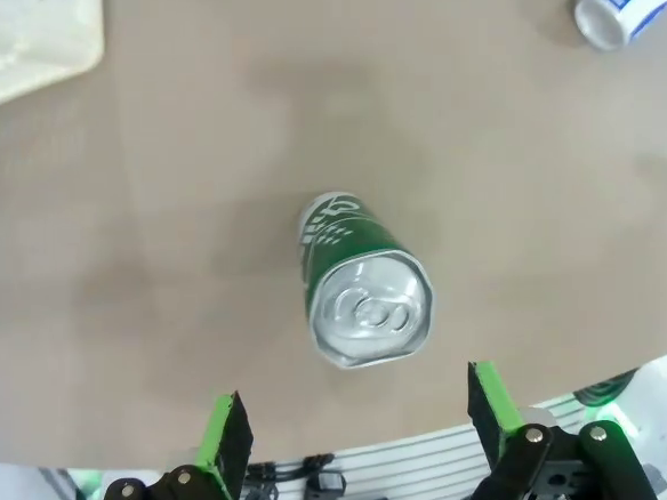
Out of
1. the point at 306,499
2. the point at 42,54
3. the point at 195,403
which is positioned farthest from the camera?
the point at 306,499

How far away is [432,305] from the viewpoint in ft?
0.538

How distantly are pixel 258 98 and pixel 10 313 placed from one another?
0.271 metres

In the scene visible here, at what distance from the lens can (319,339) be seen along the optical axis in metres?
0.161

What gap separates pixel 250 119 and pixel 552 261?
0.262 metres

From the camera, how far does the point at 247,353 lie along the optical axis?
308 mm

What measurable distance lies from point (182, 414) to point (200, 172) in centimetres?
20.4

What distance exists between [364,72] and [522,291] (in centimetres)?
21.4

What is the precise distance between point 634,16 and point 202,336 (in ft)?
1.329

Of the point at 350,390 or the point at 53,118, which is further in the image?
the point at 350,390

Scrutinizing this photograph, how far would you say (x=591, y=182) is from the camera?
29.7 cm

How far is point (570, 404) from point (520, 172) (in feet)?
1.560

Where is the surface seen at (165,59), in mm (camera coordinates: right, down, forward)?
(-111, -125, 237)

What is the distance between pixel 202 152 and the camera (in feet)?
0.852

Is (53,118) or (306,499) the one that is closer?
(53,118)

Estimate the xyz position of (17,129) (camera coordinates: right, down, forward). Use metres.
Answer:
(-0.233, -0.090, 0.233)

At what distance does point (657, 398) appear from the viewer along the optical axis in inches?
19.18

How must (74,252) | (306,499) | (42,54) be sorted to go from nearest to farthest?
1. (42,54)
2. (74,252)
3. (306,499)

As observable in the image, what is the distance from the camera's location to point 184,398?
0.314 metres

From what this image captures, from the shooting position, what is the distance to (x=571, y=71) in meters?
0.267

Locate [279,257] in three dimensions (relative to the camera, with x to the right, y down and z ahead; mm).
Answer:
(-38, 5, 288)

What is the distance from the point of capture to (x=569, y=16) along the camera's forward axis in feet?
0.830
